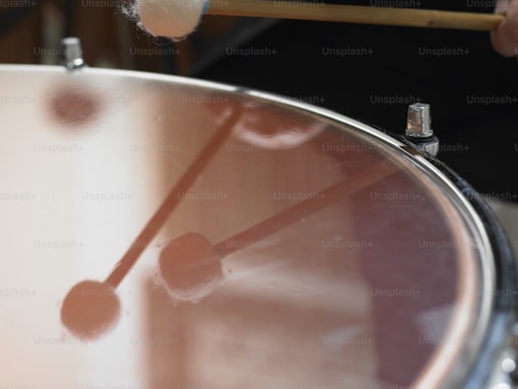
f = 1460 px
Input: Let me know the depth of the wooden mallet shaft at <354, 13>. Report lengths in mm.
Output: 874 millimeters
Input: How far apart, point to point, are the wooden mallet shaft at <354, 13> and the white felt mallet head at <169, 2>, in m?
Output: 0.122 meters
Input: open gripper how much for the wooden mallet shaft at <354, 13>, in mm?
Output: 11 millimeters
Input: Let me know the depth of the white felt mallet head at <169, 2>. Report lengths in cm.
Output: 81.9 centimeters
